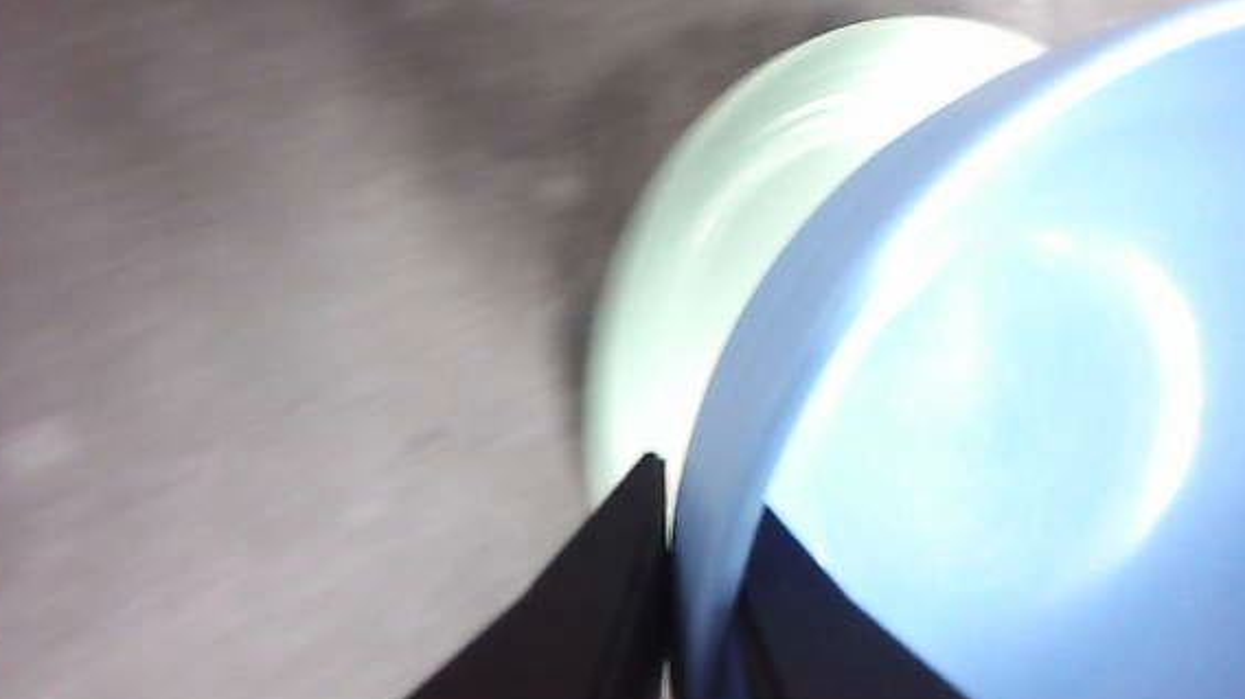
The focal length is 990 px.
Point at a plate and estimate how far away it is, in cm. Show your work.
Location: (735, 220)
Endpoints: (583, 445), (923, 16)
Size in pixels = √((923 - 583)² + (445 - 16)²) = 547 px
Actual size ≈ 15.0 cm
Depth = focal length × actual size / size in pixels = 990 × 15.0 / 547 = 27.1 cm
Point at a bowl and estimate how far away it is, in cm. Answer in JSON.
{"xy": [1064, 417], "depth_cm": 16.6}
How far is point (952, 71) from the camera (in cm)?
29.2
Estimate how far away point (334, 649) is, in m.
0.233
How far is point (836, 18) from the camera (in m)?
0.295
